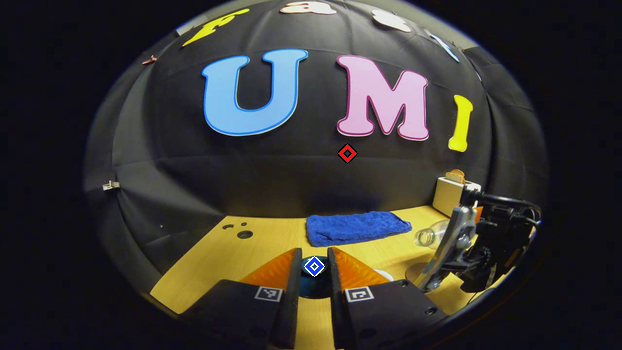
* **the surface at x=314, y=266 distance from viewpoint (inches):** 4.6
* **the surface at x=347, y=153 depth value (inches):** 17.9
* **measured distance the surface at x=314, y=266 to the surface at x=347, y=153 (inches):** 15.4
